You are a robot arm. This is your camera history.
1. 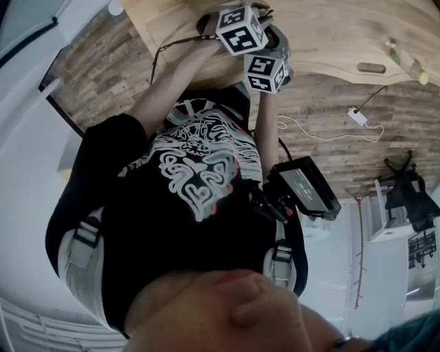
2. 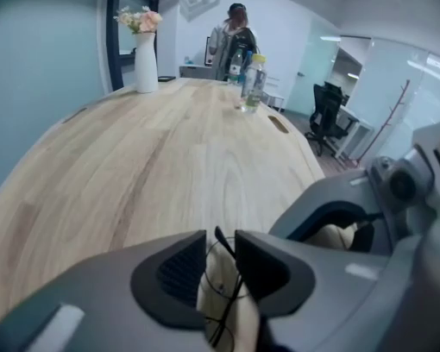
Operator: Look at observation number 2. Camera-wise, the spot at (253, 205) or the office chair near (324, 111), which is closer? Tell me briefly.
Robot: Looks like the spot at (253, 205).
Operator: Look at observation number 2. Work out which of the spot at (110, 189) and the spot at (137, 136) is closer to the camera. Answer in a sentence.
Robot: The nearer one is the spot at (110, 189).
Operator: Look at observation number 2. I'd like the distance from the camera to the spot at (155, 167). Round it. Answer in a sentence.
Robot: It's roughly 18 cm from the lens.
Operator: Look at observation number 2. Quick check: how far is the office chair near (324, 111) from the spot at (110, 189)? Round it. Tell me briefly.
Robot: About 233 cm apart.
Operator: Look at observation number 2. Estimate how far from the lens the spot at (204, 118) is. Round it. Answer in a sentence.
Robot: The camera is 31 cm from the spot at (204, 118).
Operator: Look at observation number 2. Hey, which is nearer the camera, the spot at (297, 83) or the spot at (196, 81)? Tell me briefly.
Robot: the spot at (196, 81)
